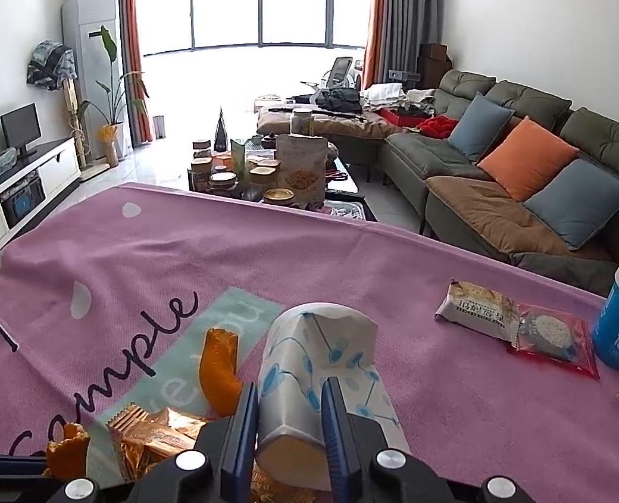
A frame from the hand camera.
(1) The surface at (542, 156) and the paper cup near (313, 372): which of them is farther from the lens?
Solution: The surface at (542, 156).
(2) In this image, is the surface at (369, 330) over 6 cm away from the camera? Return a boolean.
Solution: True
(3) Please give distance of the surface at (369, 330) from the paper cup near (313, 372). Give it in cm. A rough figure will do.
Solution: Roughly 3 cm.
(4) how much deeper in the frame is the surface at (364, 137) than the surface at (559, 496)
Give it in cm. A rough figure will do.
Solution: Roughly 207 cm.
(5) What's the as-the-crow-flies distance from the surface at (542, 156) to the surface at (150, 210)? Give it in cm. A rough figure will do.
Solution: Roughly 157 cm.
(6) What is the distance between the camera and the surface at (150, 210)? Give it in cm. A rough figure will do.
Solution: Roughly 36 cm.
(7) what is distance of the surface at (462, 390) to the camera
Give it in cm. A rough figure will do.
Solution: Roughly 18 cm.
